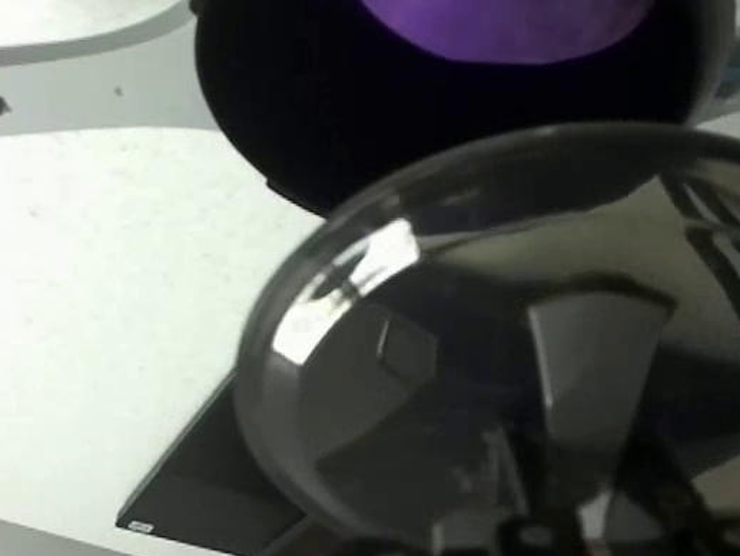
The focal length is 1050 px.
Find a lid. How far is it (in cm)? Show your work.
Position in the image: (601, 288)
Edges: (565, 126), (591, 494)
Size in the image = sqrt((591 - 565)**2 + (494 - 126)**2) = 369 px
Physical size ~ 5.4 cm
Distance from the camera = focal length * physical size / size in the image = 1050 * 5.4 / 369 = 15.4 cm
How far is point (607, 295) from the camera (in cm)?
14.7
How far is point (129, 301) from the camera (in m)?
0.48
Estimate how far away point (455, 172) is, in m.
0.14
